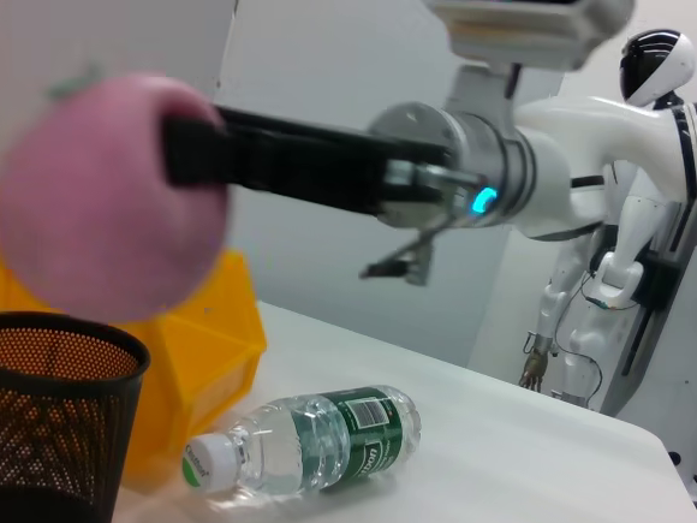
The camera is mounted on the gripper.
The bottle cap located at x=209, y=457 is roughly 3 cm across.
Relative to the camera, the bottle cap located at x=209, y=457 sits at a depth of 40 cm.
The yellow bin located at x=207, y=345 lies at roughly 53 cm from the camera.
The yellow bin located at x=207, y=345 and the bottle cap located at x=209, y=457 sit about 14 cm from each other.
